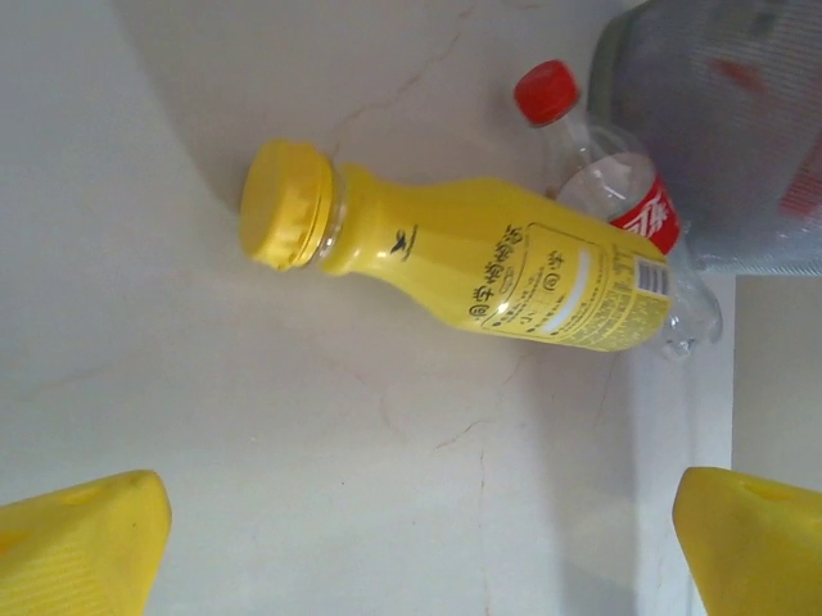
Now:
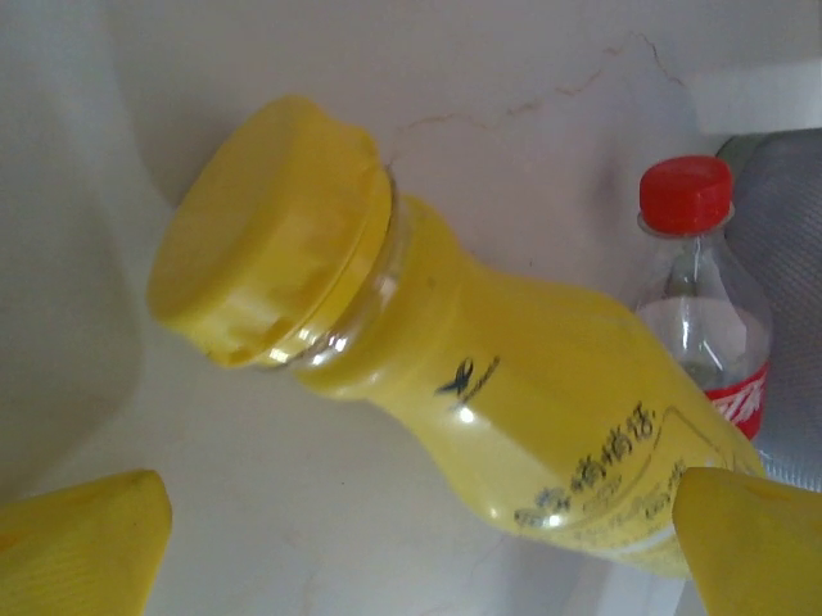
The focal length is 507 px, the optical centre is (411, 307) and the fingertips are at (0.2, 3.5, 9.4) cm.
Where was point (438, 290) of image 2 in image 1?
[368, 201]
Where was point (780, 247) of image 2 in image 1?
[664, 97]
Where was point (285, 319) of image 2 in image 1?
[303, 232]
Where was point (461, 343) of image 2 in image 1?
[392, 223]
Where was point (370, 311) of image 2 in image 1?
[339, 222]
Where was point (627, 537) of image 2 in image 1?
[545, 307]
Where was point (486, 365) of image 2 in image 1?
[411, 230]
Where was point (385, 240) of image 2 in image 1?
[333, 187]
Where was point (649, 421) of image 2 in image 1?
[518, 233]
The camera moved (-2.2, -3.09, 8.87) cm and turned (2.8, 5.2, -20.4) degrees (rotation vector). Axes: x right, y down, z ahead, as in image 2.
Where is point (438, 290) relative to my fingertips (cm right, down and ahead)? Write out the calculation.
Same point in image 1: (368, 201)
Lens distortion: small
Without the rotation = (368, 201) rotated by (-2.8, -5.2, 20.4) degrees = (358, 209)
Parallax in y = 209 - 290 = -81 px
Pixels from centre = 209 - 307 = -98 px
Depth = (focal length · move down - pixels from centre · move ahead) / parallax = (507 · (-3.09) - (-98) · 8.87) / (-81) = (-1566.63 - (-869.26)) / (-81) = -697.37 / (-81) = 8.6 cm
Right of the camera = (x - centre x) · depth / focal length = (438 - 411) · 8.6 / 507 = 0.5 cm
Down from the camera = (y - centre y) · depth / focal length = (290 - 307) · 8.6 / 507 = -0.3 cm
From the fingertips = (right, down, depth) - fingertips = (0.5, -0.3, 8.6) - (0.2, 3.5, 9.4) = (0.3, -3.8, -0.8) cm
Between the fingers? no
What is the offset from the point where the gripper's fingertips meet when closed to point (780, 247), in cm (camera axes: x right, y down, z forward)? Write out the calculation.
Same point in image 1: (664, 97)
Lens distortion: small
Without the rotation = (664, 97) rotated by (-2.8, -5.2, 20.4) degrees = (655, 220)
Parallax in x = 655 - 780 = -125 px
Pixels from centre = 655 - 411 = 244 px
Depth = (focal length · move right - pixels from centre · move ahead) / parallax = (507 · (-2.2) - 244 · 8.87) / (-125) = (-1115.4 - 2164.28) / (-125) = -3279.68 / (-125) = 26.2 cm
Right of the camera ≈ 19.3 cm
Down from the camera ≈ -3.2 cm
From the fingertips = (right, down, depth) - fingertips = (19.3, -3.2, 26.2) - (0.2, 3.5, 9.4) = (19.1, -6.7, 16.8) cm
Between the fingers? no
